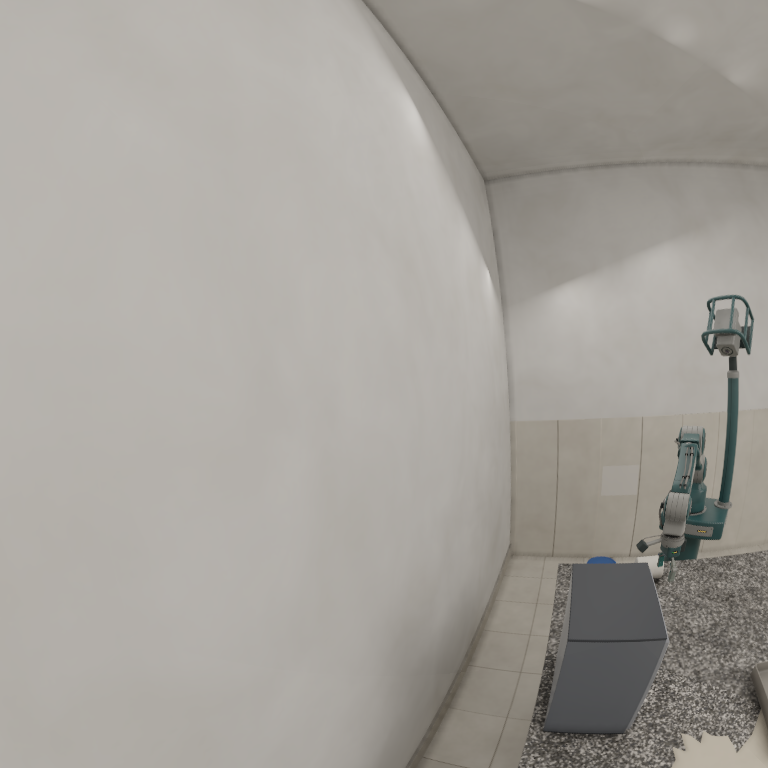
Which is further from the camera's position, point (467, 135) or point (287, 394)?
point (467, 135)

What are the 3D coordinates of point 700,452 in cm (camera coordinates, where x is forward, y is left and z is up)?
(85.5, -99.1, -21.4)

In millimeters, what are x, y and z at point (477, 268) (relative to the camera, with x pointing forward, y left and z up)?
(1787, -475, 586)

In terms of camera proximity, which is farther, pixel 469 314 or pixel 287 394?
pixel 469 314

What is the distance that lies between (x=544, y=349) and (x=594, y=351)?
1.131ft

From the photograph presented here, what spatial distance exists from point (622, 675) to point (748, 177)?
3.11m

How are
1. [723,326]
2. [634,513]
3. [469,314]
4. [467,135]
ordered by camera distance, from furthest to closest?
[634,513], [467,135], [469,314], [723,326]

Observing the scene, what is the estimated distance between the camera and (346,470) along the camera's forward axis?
66.2 centimetres

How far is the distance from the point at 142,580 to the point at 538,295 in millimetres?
2516

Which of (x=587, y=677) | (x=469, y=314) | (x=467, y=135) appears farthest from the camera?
(x=467, y=135)

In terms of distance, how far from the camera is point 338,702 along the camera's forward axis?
563 mm

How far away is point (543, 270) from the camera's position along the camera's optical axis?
226.7 centimetres

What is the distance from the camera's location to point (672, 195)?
1762mm

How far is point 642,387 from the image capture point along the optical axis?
2027 mm

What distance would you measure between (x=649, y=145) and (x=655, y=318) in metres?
1.15

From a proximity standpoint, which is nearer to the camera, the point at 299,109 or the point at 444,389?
the point at 299,109

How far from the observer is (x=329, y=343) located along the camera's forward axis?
2.083ft

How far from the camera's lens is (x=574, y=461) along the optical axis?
227.4 cm

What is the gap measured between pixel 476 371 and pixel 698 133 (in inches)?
83.41

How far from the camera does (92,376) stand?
10.90 inches

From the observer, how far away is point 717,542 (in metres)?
1.76

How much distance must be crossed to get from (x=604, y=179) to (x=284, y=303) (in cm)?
255.3

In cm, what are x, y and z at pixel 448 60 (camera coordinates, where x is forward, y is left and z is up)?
(114.7, -27.5, 138.0)
